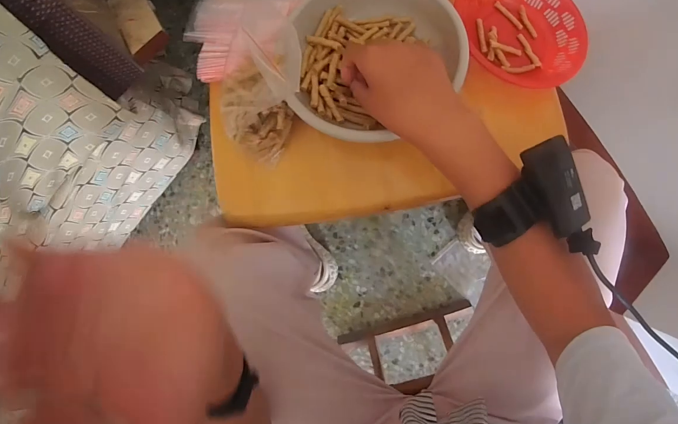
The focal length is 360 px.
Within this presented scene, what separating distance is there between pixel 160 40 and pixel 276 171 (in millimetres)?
276

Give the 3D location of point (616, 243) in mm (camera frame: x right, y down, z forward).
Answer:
(270, 36, 279)

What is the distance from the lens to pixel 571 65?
0.323 m

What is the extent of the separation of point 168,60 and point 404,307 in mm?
828

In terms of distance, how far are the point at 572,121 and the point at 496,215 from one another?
0.544 meters

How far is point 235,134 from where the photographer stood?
0.373m

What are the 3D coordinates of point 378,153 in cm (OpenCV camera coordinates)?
(4.3, -6.4, 39.0)

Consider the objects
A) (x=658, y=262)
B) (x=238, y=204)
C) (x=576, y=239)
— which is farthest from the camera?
(x=658, y=262)

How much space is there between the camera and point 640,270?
55.4 centimetres

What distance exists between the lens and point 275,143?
15.21 inches

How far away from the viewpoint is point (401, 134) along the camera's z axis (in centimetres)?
28.7

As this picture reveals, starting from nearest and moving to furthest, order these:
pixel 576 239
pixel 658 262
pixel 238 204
pixel 576 239 < pixel 238 204 < pixel 658 262

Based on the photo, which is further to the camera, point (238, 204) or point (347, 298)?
point (347, 298)

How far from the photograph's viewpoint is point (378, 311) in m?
0.819

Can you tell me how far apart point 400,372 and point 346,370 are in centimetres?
50.1

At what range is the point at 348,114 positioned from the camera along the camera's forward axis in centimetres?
37.5

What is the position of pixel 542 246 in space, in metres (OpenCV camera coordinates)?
(0.150, 0.028, 0.238)

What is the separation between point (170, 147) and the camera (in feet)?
2.337

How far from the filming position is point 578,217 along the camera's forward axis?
21.7 centimetres

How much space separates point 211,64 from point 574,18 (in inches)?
17.64

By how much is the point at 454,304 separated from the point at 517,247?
0.587 meters

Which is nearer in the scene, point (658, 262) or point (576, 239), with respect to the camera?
point (576, 239)
